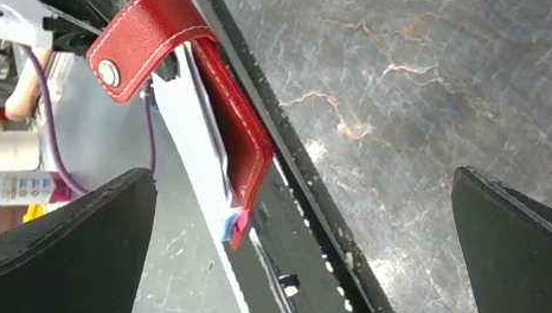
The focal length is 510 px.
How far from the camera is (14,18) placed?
468 millimetres

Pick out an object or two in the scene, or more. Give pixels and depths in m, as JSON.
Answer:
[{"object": "holder", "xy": [236, 116], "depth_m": 0.161}]

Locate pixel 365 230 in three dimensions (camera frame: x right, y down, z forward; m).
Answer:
(0.067, 0.055, 0.384)

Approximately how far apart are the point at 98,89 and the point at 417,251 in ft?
1.96

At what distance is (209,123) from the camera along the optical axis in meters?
0.17

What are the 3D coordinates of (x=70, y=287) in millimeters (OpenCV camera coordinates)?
(-38, 24, 101)

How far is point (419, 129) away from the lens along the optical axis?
0.34 meters

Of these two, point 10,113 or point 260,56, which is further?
point 10,113

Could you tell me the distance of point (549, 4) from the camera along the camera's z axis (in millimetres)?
276

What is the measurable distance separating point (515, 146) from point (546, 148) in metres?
0.02

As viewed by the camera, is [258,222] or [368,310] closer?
[368,310]

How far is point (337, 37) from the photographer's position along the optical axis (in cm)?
40.8

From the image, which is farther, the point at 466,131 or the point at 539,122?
the point at 466,131

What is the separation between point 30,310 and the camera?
0.285 feet

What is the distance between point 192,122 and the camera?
0.580 ft

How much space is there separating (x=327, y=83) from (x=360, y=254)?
0.14m

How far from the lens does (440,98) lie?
0.33 meters

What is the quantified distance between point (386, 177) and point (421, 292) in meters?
0.08
